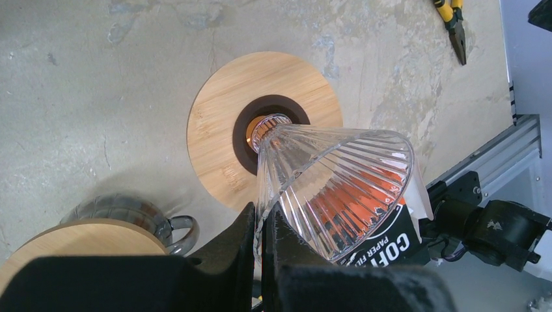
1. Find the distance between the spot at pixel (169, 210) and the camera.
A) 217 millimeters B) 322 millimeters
B) 322 millimeters
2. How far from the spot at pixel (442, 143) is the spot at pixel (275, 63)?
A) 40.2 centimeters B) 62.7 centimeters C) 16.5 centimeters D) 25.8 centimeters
A) 40.2 centimeters
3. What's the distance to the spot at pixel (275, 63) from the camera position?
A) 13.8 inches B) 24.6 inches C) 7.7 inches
C) 7.7 inches
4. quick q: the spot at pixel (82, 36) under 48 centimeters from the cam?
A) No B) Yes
B) Yes
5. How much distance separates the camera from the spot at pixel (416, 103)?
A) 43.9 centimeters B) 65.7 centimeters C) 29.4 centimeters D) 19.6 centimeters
A) 43.9 centimeters
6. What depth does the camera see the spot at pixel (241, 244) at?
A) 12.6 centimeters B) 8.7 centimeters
B) 8.7 centimeters
